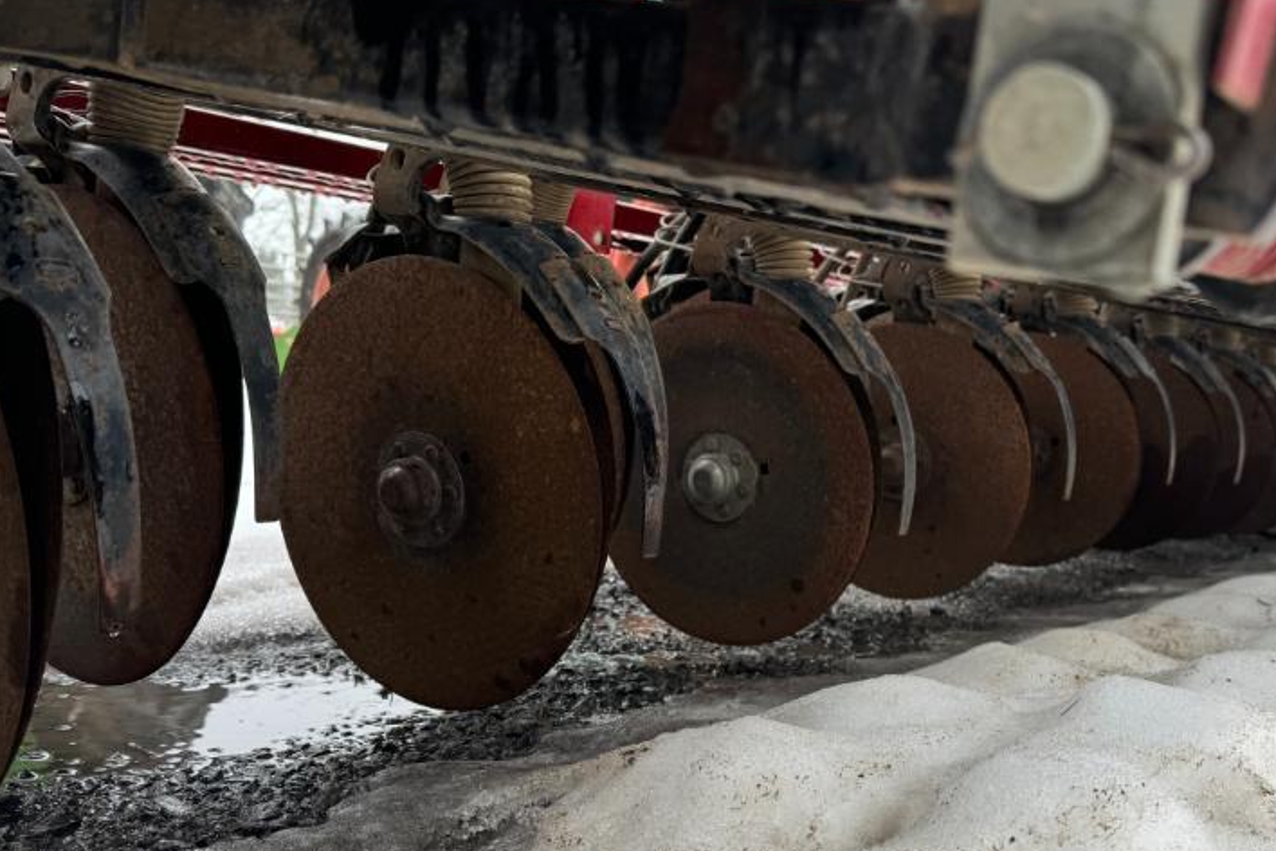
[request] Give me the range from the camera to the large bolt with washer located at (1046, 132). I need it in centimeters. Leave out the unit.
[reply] 94.2
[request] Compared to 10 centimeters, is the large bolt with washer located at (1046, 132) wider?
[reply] no
